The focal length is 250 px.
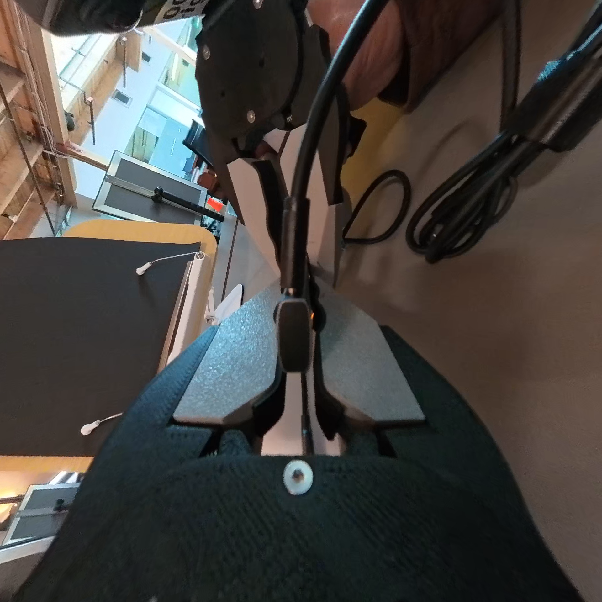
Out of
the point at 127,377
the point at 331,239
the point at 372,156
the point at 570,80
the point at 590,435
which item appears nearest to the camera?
the point at 570,80

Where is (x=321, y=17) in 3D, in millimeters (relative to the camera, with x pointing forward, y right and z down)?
(139, 11, -156)

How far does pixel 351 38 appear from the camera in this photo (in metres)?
0.079

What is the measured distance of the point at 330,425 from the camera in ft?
0.244

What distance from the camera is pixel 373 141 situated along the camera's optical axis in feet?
0.783

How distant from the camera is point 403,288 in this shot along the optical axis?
167 millimetres

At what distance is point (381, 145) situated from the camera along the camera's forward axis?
8.95 inches

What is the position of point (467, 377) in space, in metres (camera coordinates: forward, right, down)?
(0.122, 0.080, 0.037)

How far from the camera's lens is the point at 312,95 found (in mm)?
120

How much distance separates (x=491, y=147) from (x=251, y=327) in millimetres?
111

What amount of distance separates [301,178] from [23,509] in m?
2.102

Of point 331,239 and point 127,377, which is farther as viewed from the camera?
point 127,377

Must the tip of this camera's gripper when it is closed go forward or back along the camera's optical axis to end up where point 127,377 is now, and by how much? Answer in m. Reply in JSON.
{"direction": "forward", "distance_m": 0.150}

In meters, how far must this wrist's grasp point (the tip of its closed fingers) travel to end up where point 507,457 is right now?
0.125

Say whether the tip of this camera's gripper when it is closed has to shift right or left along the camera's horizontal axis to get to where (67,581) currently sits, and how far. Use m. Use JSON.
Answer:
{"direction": "left", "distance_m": 0.035}

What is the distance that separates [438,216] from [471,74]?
4.58 inches

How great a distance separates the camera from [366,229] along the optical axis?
0.213m

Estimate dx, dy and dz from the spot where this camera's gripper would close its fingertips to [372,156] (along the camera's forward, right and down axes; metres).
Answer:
(0.081, 0.067, -0.120)

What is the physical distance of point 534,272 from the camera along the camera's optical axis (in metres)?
0.111

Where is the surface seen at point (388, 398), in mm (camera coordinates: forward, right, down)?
(69, 24, 27)

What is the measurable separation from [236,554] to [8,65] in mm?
6419

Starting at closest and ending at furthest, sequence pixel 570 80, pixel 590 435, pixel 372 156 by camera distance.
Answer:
1. pixel 570 80
2. pixel 590 435
3. pixel 372 156

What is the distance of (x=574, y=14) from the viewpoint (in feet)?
0.409

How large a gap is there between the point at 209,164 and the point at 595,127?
2.876 meters

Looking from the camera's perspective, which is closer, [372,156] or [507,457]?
[507,457]

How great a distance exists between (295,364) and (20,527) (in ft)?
6.772
